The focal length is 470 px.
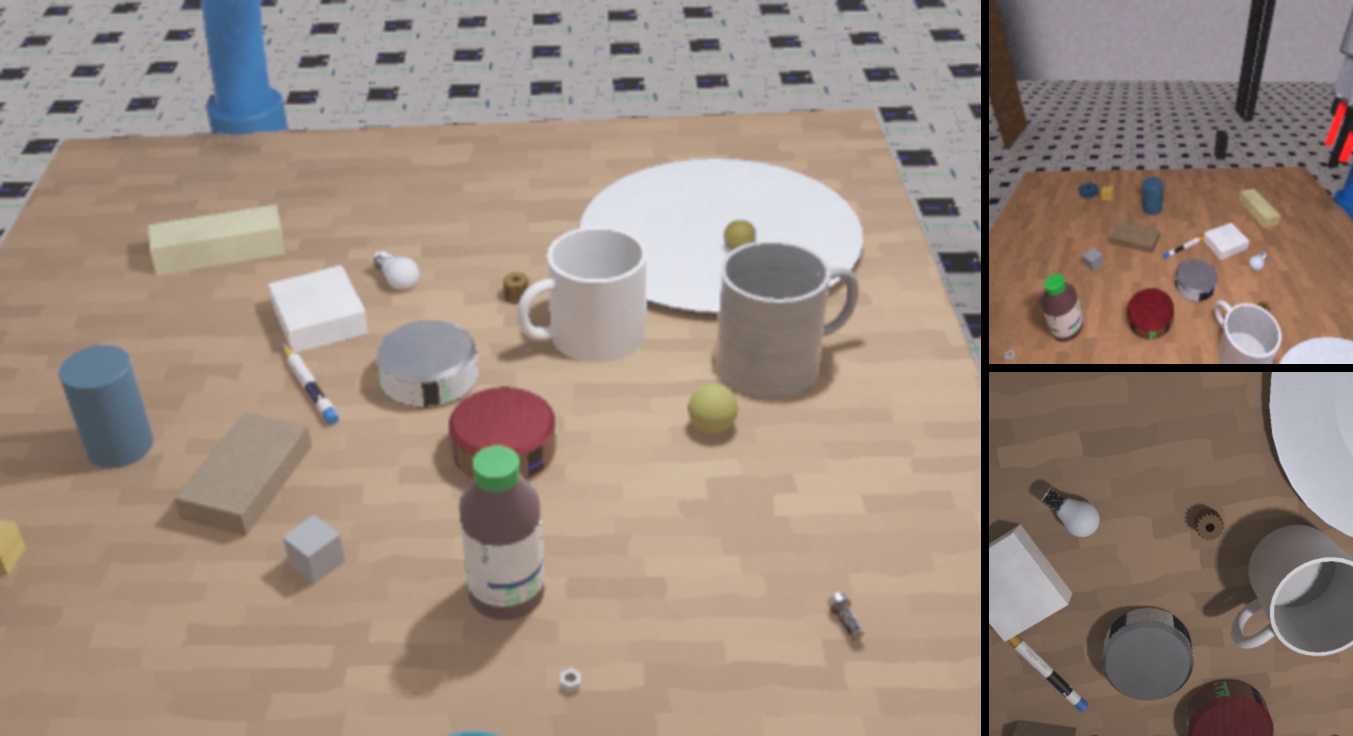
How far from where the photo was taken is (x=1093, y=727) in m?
0.499

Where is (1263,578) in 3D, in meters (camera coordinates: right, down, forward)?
(0.076, 0.020, 0.391)

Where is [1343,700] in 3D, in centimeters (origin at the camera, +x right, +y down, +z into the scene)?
(18.1, 15.4, 50.0)

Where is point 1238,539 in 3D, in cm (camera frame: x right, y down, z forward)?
(6.1, -1.3, 43.4)

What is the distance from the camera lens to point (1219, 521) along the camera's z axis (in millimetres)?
405

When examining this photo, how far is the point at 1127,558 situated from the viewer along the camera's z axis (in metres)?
0.436

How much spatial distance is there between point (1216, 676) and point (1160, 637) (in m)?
0.095

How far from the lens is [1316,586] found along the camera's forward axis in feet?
1.472

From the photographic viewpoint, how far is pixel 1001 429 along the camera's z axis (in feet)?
1.289

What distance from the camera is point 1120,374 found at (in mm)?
382

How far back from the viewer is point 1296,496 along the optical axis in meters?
0.422

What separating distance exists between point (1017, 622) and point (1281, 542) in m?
0.243

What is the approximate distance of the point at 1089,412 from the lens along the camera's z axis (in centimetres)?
39.1

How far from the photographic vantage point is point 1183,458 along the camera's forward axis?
0.407 m

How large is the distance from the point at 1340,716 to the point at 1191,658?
19.2 cm
